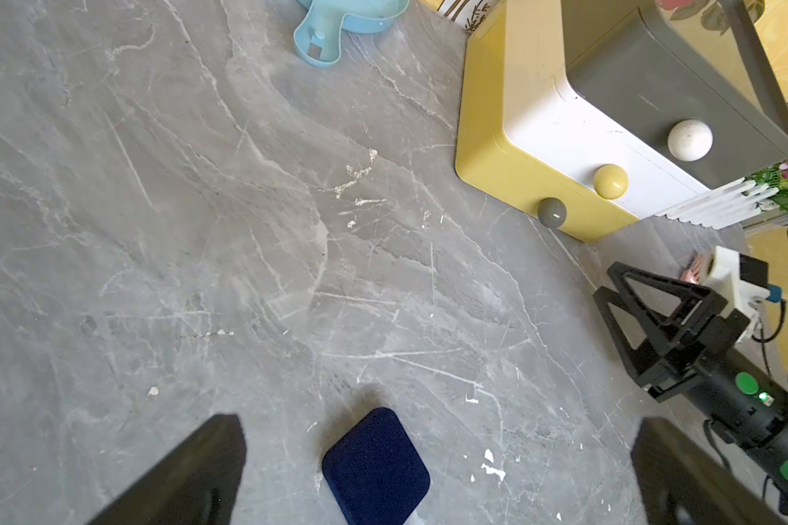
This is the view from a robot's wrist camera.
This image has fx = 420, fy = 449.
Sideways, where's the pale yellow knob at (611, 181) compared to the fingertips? Right by 6.0 inches.
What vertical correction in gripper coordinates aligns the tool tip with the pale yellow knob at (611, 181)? Down by 2.1 inches.
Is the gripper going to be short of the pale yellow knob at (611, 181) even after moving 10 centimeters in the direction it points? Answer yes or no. Yes.
